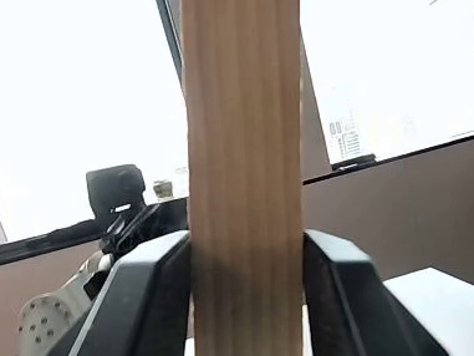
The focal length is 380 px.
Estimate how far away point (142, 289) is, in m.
0.07
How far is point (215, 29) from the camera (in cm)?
9.3
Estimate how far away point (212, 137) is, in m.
0.10
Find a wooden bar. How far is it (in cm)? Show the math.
Position in the image: (240, 85)
Endpoints: (188, 152), (300, 151)
Span in pixels = sqrt((300 - 188)^2 + (152 - 151)^2) = 112 px
True span ≈ 2.8 cm
Depth = focal length * true span / span in pixels = 380 * 2.8 / 112 = 9.5 cm
